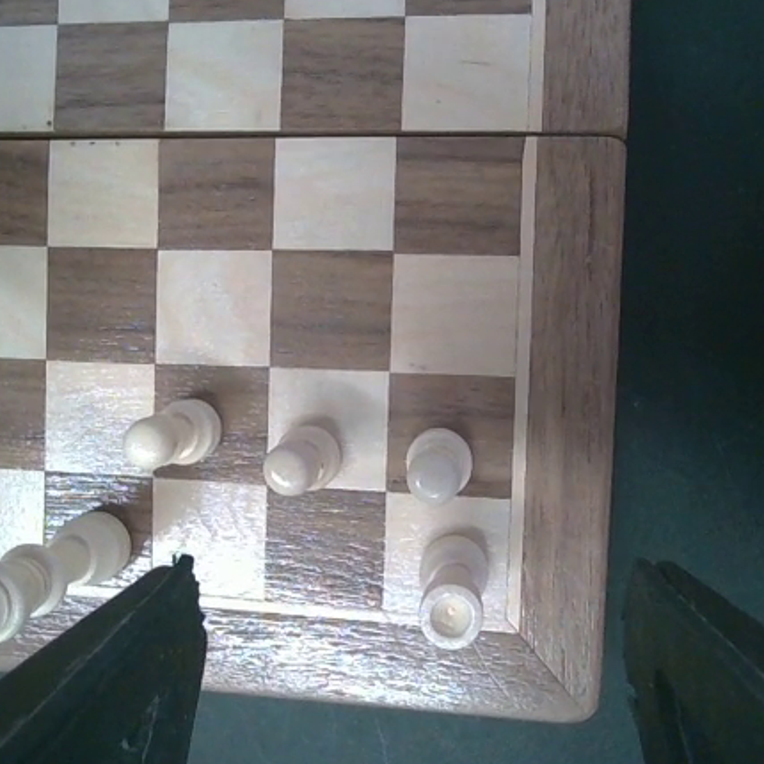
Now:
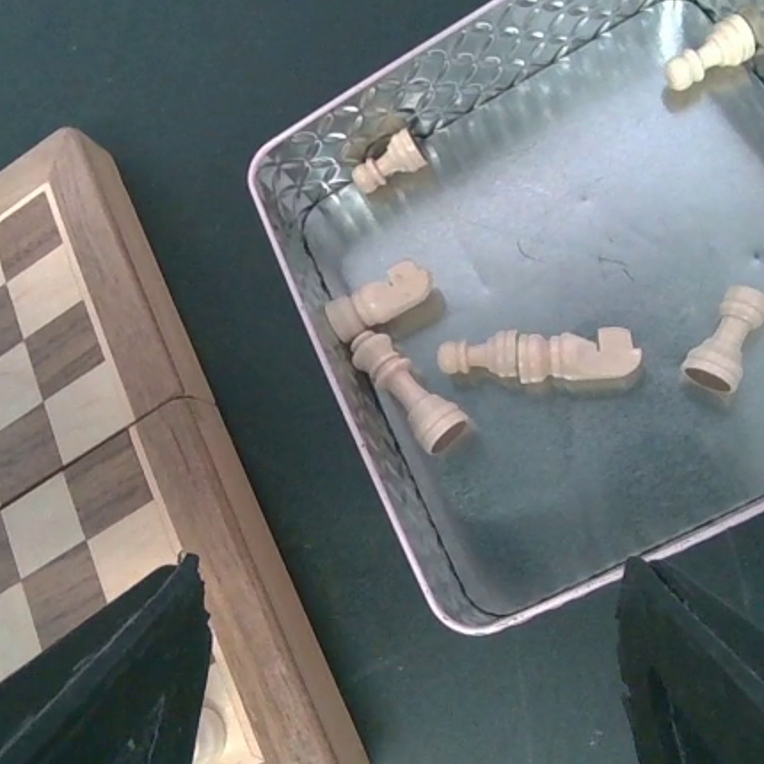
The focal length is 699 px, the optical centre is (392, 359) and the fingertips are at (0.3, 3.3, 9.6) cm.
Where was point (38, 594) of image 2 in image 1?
[292, 283]
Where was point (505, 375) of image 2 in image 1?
out of view
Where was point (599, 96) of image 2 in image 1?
out of view
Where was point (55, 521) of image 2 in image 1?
[356, 202]
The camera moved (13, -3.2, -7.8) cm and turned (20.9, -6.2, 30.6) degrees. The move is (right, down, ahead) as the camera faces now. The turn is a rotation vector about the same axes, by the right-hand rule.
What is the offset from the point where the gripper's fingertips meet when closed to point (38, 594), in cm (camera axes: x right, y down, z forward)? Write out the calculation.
Same point in image 1: (292, 283)
Lens distortion: small
Without the rotation = (292, 283) rotated by (-20.9, 6.2, -30.6) degrees = (406, 574)
Disparity in x = 406 − 38 = 368 px
Pixels from centre = 406 − 392 = 14 px
Depth = (focal length × move right − pixels from centre × move ahead) ÷ disparity = (699 × 13 − 14 × (-7.8)) ÷ 368 = (9087 − (-109.2)) ÷ 368 = 9196.2 ÷ 368 = 25.0 cm
Right of the camera ≈ -12.8 cm
Down from the camera ≈ 8.5 cm
From the fingertips = (right, down, depth) − fingertips = (-12.8, 8.5, 25.0) − (0.3, 3.3, 9.6) = (-13.1, 5.2, 15.4) cm
Between the fingers? no
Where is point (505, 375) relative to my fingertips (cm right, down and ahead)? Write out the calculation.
Same point in image 1: out of view, so can't triangulate
Depth ≈ 22.9 cm
Right of the camera = (x − centre x) × depth ÷ focal length = (505 − 392) × 22.9 ÷ 699 = 3.7 cm
Down from the camera = (y − centre y) × depth ÷ focal length = (375 − 359) × 22.9 ÷ 699 = 0.5 cm
From the fingertips = (right, down, depth) − fingertips = (3.7, 0.5, 22.9) − (0.3, 3.3, 9.6) = (3.4, -2.8, 13.3) cm
Between the fingers? no
